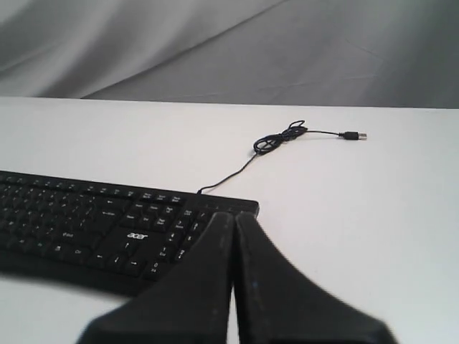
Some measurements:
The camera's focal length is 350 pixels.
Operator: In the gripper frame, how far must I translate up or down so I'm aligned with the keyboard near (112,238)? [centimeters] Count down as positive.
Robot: 13
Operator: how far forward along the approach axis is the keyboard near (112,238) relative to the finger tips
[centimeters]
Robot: 22
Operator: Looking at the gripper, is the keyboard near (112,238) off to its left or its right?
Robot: left
